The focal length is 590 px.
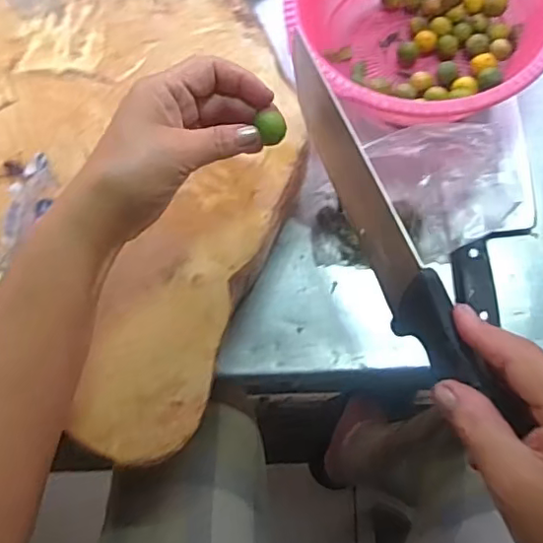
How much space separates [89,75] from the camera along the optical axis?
1.563ft

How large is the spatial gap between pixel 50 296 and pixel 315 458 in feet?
2.37

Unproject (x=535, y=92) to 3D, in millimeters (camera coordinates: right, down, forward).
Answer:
(260, -177, 543)

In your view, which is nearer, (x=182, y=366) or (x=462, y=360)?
(x=462, y=360)

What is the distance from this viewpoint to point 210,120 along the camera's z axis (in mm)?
382

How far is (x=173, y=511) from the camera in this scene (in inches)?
19.50

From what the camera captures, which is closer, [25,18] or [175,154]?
[175,154]

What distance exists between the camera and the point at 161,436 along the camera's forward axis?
395 millimetres

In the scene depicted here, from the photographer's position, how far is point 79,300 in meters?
0.35

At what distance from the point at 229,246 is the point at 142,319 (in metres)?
0.08

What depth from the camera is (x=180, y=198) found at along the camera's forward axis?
436 millimetres

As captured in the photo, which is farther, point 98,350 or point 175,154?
point 98,350

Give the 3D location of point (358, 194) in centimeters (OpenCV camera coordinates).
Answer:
(5.5, -4.9, 36.4)

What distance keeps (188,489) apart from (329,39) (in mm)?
416

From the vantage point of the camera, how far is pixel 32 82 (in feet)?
1.57

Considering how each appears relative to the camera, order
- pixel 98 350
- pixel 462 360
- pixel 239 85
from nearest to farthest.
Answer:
pixel 462 360, pixel 239 85, pixel 98 350

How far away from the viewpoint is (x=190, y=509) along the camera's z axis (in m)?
0.50

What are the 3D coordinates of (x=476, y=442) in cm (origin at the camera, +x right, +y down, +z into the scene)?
(9.8, 8.0, 28.3)

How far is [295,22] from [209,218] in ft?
0.64

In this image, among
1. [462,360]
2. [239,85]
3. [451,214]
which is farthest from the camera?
[451,214]

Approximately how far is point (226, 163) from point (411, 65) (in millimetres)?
233

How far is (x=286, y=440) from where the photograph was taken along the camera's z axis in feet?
3.21

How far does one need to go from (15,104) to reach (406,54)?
34.5 cm
